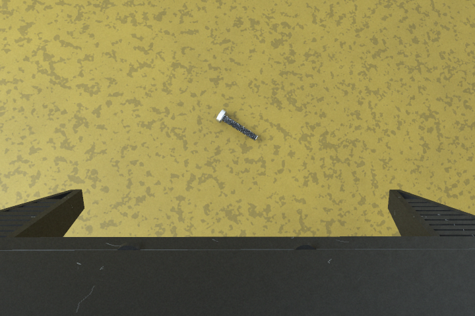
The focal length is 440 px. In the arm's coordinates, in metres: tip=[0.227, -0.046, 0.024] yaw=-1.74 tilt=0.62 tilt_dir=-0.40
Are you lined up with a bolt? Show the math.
Bolt: pixel (235, 124)
Spot straight below the gripper: (220, 232)
Offset right in the image ≈ 0.006 m
Offset up in the image ≈ 0.059 m
Image right, in the arm's axes = (cos(yaw), sin(yaw)) = (cos(-1.74), sin(-1.74)) = (-0.168, -0.986)
Image up, in the arm's axes = (-sin(yaw), cos(yaw)) = (0.986, -0.168)
Move = offset right × image right + offset up × image up = 0.006 × (-0.168, -0.986) + 0.059 × (0.986, -0.168) = (0.057, -0.016) m
Target = tip + move = (0.227, -0.046) + (0.057, -0.016) = (0.284, -0.062) m
Length of the move = √(0.057² + (-0.016)²) = 0.059 m
Lined up (within 0.02 m)? 0.059 ≥ 0.02, so no
